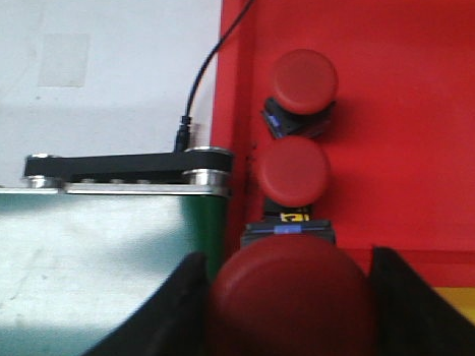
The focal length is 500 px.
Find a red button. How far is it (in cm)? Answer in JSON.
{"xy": [293, 322], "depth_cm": 9.2}
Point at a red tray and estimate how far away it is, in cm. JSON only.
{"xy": [469, 45], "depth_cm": 37.5}
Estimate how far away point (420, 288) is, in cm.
9.3
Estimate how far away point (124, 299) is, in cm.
24.1
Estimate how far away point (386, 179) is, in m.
0.338
